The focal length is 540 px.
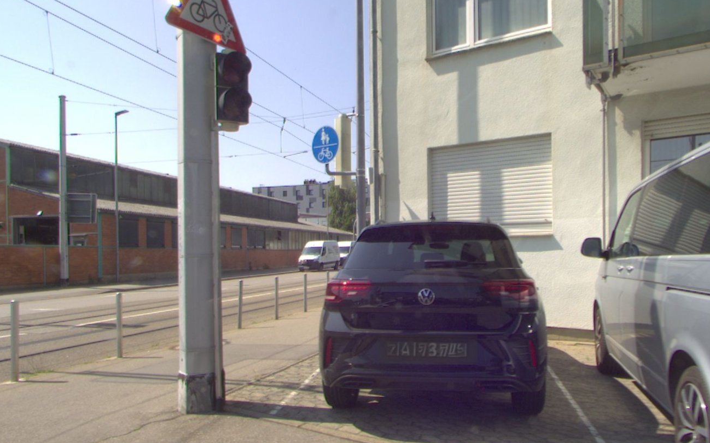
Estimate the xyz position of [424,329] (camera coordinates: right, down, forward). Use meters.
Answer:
(0.48, 0.72, 3.65)

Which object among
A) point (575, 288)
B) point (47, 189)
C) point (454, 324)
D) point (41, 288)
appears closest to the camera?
point (454, 324)

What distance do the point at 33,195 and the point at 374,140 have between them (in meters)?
29.3

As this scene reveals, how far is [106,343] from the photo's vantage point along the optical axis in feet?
30.2

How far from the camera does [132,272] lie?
1276 inches

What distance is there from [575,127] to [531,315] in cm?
448

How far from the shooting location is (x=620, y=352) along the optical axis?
4689mm

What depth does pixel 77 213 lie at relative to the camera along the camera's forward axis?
91.1 ft

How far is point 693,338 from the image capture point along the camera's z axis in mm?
2736

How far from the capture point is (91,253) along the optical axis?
29544mm

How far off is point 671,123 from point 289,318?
8.17 metres

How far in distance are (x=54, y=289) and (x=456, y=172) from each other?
22.7 metres

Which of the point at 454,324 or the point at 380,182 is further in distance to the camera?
the point at 380,182

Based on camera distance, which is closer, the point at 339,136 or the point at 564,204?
the point at 564,204

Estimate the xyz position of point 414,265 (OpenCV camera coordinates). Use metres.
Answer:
(0.45, 0.32, 3.99)

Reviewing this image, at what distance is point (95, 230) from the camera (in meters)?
30.3

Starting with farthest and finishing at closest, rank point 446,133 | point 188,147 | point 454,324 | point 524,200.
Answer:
point 446,133
point 524,200
point 188,147
point 454,324

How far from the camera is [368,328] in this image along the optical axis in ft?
12.4

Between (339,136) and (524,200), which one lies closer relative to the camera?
(524,200)

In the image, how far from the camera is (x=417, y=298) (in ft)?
12.0

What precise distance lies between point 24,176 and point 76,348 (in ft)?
95.1

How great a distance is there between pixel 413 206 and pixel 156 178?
39650 millimetres

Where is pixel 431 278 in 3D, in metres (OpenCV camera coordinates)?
(0.54, 0.38, 3.71)
